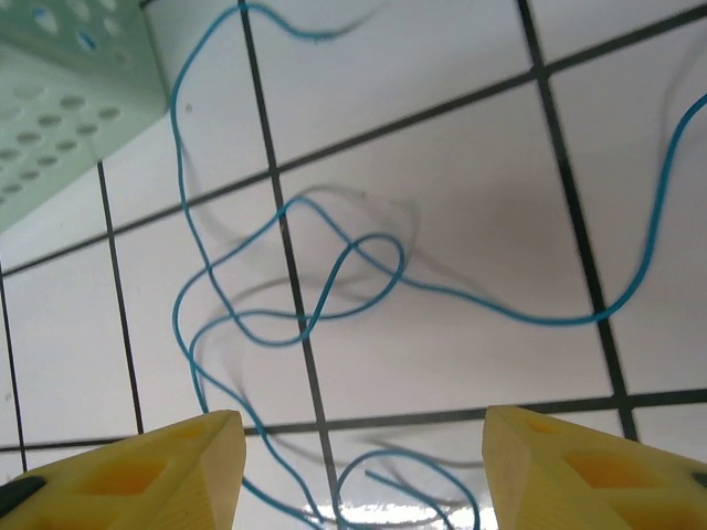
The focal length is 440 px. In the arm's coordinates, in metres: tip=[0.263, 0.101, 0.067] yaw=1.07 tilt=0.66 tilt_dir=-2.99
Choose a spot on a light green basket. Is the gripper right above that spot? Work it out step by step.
Light green basket: pixel (82, 88)
Where the gripper would land: (436, 378)
Gap right in the picture ≈ -0.116 m
Gap up in the picture ≈ 0.105 m
Picture right, in the arm's axes = (cos(yaw), sin(yaw)) = (cos(1.07), sin(1.07)) = (0.480, 0.877)
Picture up, in the arm's axes = (-sin(yaw), cos(yaw)) = (-0.877, 0.480)
Move = gap right * picture right + gap up * picture up = -0.116 * (0.480, 0.877) + 0.105 * (-0.877, 0.480) = (-0.148, -0.051) m
Goal = tip + move = (0.263, 0.101) + (-0.148, -0.051) = (0.115, 0.050) m
Length of the move = sqrt((-0.148)^2 + (-0.051)^2) = 0.157 m
Lined up (within 0.02 m)? 0.157 >= 0.02, so no
